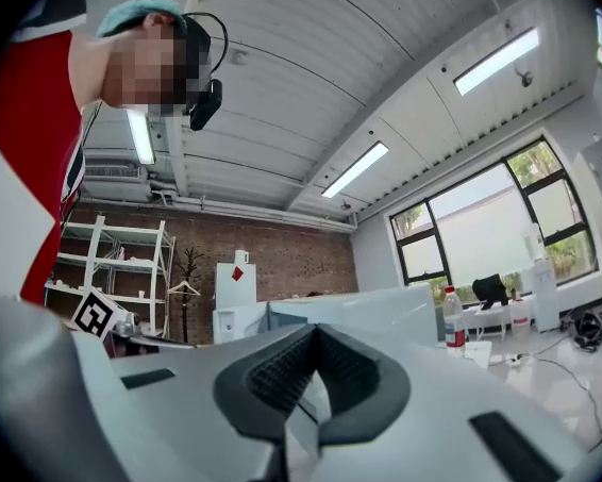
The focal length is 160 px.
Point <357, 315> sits 18 cm from the camera.
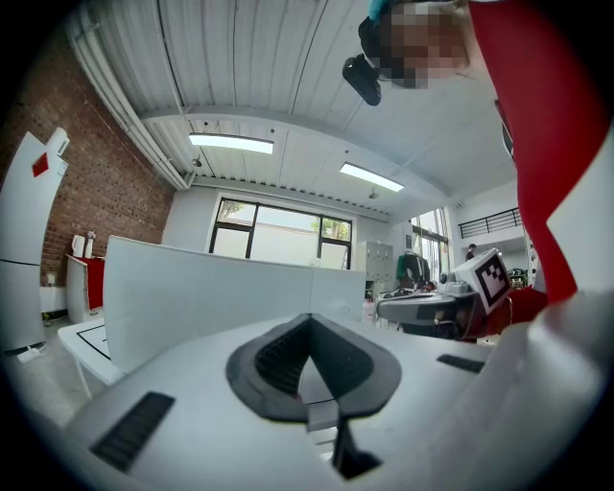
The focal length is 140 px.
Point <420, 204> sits 274 cm from the camera.
